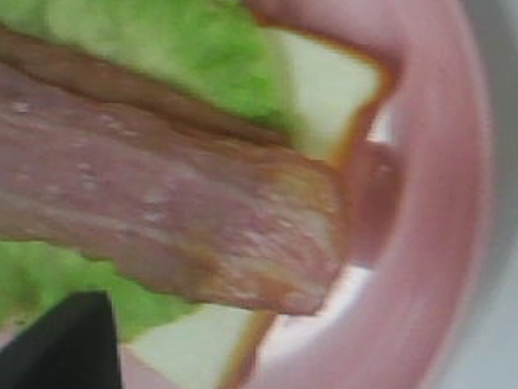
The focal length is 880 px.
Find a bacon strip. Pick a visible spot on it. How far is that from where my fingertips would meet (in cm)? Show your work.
Where the fingertips would meet: pixel (370, 342), depth ~ 12.0 cm
Bacon strip: pixel (203, 215), depth ~ 23.1 cm
Ahead = object depth - fingertip depth = 23.1 - 12.0 = 11.1 cm
Right of the fingertips ~ -4.3 cm
Down from the fingertips ~ -0.4 cm
Distance = sqrt(ahead**2 + right**2 + down**2) = sqrt(11.1**2 + (-4.3)**2 + (-0.4)**2) = 11.9 cm
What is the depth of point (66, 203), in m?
0.239
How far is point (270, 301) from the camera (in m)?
0.227
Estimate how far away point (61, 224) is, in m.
0.240
